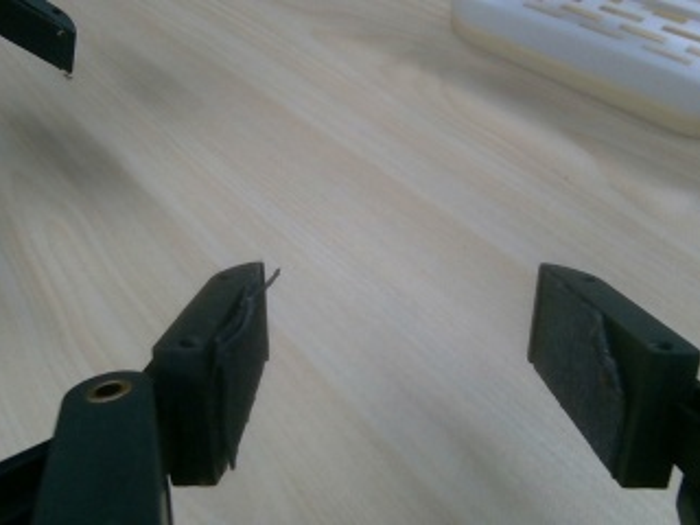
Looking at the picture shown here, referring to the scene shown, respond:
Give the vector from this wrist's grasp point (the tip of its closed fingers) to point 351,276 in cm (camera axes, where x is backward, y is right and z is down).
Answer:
(-7.6, -1.0, -0.1)

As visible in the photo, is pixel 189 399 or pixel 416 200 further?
pixel 416 200

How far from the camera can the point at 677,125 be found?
19.6 cm

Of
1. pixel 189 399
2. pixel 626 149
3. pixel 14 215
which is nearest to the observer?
pixel 189 399

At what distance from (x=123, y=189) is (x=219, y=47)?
0.364ft

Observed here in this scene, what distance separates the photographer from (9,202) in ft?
0.80

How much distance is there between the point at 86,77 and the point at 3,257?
129mm

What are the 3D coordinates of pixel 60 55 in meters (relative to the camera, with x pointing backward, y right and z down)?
(-0.209, -0.127, -0.091)

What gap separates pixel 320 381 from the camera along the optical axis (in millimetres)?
168

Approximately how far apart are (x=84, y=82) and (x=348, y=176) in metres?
0.19

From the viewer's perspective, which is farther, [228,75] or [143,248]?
[228,75]

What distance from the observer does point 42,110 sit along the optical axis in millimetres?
280

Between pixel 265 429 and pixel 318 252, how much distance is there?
0.235 feet

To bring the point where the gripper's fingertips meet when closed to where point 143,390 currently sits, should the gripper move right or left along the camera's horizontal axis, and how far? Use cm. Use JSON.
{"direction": "left", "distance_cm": 3.8}

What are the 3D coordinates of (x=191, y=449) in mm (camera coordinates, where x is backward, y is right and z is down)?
(-69, -23, 27)

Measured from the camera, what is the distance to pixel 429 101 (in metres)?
0.23

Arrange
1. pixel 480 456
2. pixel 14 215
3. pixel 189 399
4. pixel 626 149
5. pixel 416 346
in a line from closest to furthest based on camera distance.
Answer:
1. pixel 189 399
2. pixel 480 456
3. pixel 416 346
4. pixel 626 149
5. pixel 14 215

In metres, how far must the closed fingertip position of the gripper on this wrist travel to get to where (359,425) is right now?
0.07

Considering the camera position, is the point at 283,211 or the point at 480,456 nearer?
the point at 480,456

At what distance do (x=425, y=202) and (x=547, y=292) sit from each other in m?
0.11

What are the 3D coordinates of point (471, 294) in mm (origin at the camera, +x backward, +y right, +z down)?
(-175, 45, 12)

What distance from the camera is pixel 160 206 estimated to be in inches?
8.84

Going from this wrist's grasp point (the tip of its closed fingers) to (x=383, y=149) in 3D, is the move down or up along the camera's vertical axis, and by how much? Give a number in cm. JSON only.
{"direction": "up", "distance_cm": 5.9}

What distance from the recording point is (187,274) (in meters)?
0.20

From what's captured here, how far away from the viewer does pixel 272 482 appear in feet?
0.50

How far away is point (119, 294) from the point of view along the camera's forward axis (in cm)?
20.2

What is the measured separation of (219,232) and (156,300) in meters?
0.04
